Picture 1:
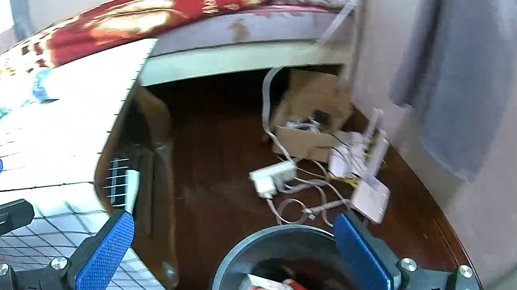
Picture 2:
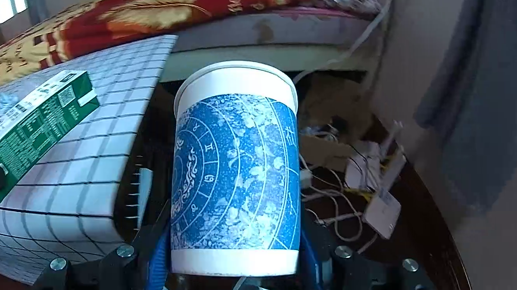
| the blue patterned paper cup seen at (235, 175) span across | 50 mm |
